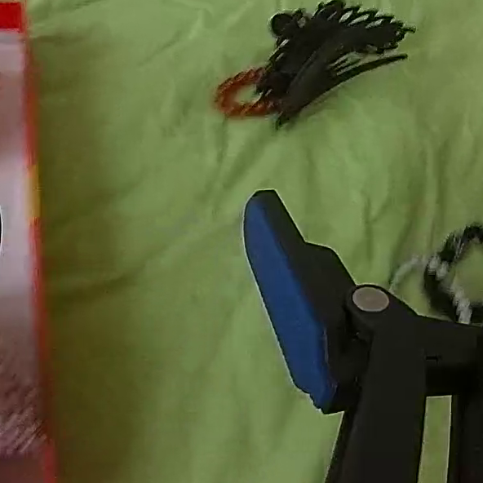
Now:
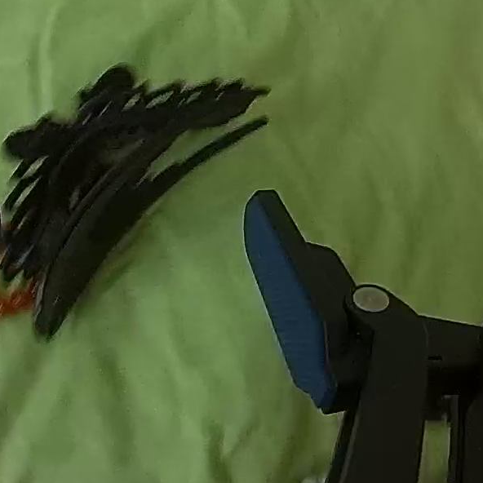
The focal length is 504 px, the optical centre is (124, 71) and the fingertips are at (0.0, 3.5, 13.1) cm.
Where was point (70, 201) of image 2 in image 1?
[305, 60]
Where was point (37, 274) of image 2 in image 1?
[275, 95]
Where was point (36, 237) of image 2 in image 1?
[285, 67]
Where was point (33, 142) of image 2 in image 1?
[288, 24]
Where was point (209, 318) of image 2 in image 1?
[372, 141]
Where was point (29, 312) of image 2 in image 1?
[265, 115]
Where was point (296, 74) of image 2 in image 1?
[421, 47]
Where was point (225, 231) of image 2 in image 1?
[382, 103]
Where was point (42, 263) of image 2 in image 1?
[284, 88]
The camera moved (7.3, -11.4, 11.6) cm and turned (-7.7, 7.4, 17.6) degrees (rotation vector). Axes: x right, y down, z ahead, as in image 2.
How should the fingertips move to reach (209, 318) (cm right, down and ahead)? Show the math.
In image 1: (372, 141)
Lens distortion: too large to triangulate
Depth by eye ~ 14.8 cm
Right of the camera ~ 2.8 cm
Down from the camera ~ 8.0 cm
Offset = (right, down, depth) - fingertips = (2.8, 8.0, 14.8) - (0.0, 3.5, 13.1) = (2.8, 4.5, 1.7) cm
Is that point where the fingertips would close? no
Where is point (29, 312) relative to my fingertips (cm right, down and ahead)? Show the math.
In image 1: (265, 115)
Lens distortion: too large to triangulate
Depth by eye ~ 15.5 cm
Right of the camera ~ -3.2 cm
Down from the camera ~ 8.2 cm
Offset = (right, down, depth) - fingertips = (-3.2, 8.2, 15.5) - (0.0, 3.5, 13.1) = (-3.2, 4.7, 2.4) cm
Is that point where the fingertips would close? no
